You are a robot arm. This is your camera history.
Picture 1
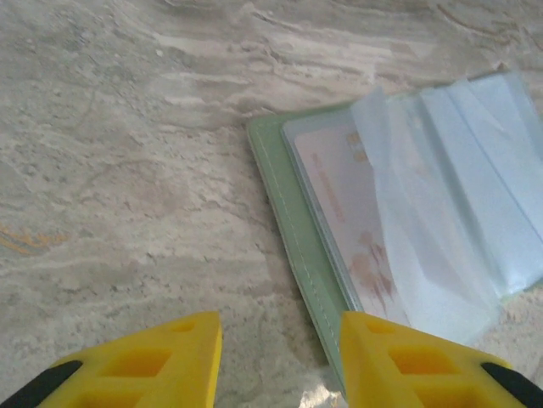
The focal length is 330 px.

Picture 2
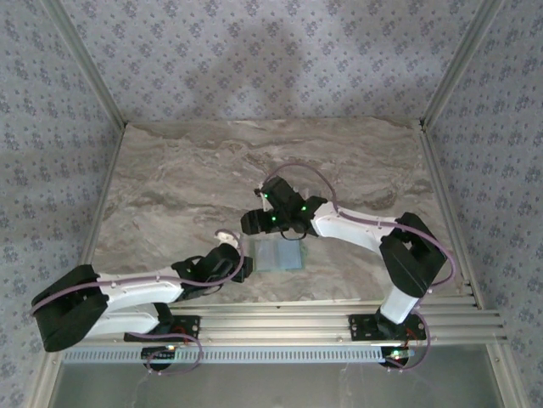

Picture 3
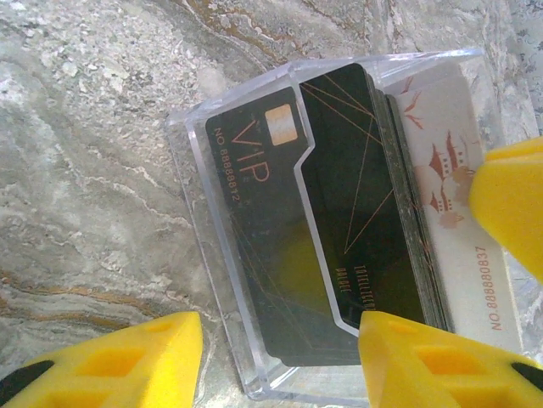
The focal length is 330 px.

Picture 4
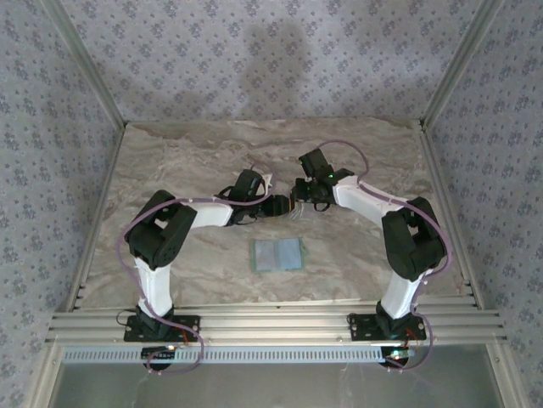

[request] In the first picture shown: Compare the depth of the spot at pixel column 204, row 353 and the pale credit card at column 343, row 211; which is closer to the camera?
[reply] the spot at pixel column 204, row 353
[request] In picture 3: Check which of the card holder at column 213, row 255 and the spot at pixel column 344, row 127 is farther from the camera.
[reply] the card holder at column 213, row 255
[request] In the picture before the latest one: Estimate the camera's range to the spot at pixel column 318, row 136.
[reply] about 9.5 cm
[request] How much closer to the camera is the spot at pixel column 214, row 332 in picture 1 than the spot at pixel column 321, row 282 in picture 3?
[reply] 2.5 cm
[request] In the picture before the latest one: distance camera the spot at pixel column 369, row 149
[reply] about 9.2 cm
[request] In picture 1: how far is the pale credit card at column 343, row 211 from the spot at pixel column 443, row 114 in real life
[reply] about 7.9 cm
